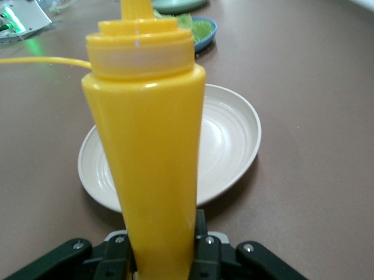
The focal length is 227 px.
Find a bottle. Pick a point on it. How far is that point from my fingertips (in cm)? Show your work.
Where the fingertips would meet: at (173, 223), depth: about 16.4 cm
Bottle: at (146, 152), depth: about 8.4 cm
Ahead = object depth - fingertip depth = 8.4 - 16.4 = -8.0 cm
Right of the fingertips: about -0.5 cm
Down from the fingertips: about -5.6 cm
Distance = sqrt(ahead^2 + right^2 + down^2) = sqrt((-8.0)^2 + (-0.5)^2 + (-5.6)^2) = 9.8 cm
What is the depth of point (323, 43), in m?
0.395
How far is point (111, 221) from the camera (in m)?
0.209
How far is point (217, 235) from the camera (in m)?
0.174
